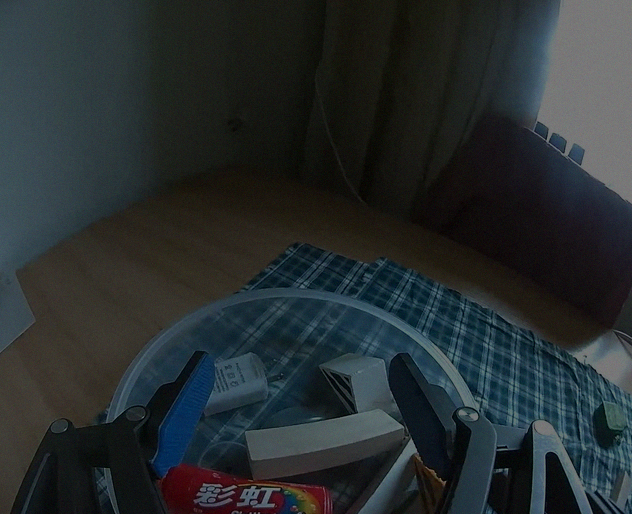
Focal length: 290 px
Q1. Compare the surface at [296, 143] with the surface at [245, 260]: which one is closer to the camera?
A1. The surface at [245, 260] is nearer.

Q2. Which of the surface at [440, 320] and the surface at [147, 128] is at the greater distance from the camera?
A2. The surface at [147, 128].

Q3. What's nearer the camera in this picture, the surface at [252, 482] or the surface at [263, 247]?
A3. Pretty sure it's the surface at [252, 482].

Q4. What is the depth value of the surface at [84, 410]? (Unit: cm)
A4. Around 12.3cm.

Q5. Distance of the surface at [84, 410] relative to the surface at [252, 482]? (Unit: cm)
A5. Roughly 12.7cm in a straight line.

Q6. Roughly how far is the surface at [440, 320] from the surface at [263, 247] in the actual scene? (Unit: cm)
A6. About 20.1cm apart.

